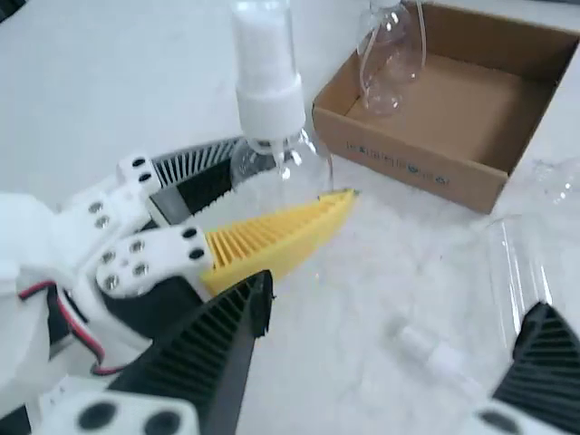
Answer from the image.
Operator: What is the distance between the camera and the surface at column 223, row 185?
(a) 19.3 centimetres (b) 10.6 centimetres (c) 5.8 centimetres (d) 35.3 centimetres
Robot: (a)
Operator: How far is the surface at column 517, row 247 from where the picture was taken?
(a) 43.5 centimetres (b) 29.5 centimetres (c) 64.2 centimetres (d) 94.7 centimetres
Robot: (b)
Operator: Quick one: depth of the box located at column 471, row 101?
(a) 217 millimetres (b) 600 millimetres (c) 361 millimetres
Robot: (c)
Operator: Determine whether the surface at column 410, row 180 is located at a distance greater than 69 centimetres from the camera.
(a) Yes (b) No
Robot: (b)
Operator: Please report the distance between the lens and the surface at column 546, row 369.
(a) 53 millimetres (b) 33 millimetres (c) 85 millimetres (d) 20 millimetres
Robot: (c)
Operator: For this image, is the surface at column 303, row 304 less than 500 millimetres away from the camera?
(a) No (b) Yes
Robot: (b)
